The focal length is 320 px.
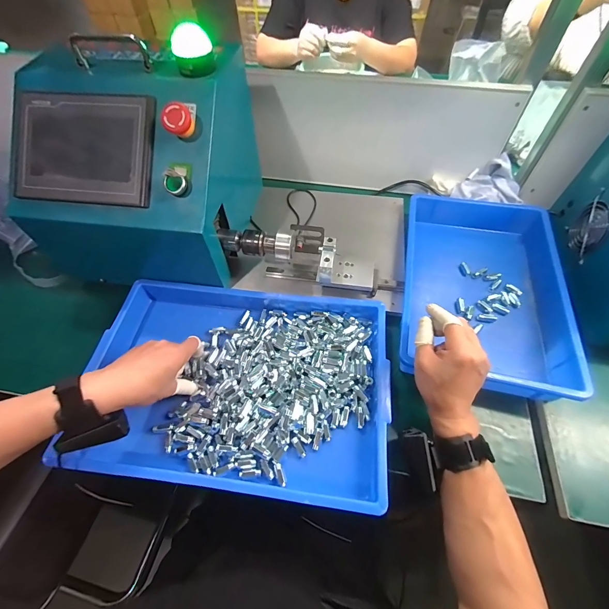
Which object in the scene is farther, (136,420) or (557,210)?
(557,210)

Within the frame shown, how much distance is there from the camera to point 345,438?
43.8cm

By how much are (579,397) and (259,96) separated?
0.69 meters

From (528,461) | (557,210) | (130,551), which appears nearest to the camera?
(528,461)

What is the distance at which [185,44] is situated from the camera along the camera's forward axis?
0.41 metres

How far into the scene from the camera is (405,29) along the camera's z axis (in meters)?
1.05

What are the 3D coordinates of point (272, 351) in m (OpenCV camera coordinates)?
(-0.050, 0.073, 0.494)

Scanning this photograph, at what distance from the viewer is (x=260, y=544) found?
520 millimetres

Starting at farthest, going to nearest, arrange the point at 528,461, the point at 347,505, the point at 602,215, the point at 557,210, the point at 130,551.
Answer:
the point at 130,551
the point at 557,210
the point at 602,215
the point at 528,461
the point at 347,505

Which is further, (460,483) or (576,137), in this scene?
(576,137)

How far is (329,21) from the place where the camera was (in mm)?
1053

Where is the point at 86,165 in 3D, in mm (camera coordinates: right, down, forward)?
(-304, -193, 442)

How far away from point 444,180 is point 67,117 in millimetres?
655

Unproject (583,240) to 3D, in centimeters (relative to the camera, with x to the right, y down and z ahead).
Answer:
(46.1, -10.6, 52.4)

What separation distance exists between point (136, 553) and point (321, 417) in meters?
0.91

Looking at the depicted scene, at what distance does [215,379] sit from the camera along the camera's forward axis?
18.60 inches

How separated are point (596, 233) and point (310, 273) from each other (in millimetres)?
460

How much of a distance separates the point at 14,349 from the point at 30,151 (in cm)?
48.7

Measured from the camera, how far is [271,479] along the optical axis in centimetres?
40.9

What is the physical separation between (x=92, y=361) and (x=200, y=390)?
163 mm

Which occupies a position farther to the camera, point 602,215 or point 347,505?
point 602,215

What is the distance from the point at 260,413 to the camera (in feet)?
1.45

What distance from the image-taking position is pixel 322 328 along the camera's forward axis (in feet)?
1.69
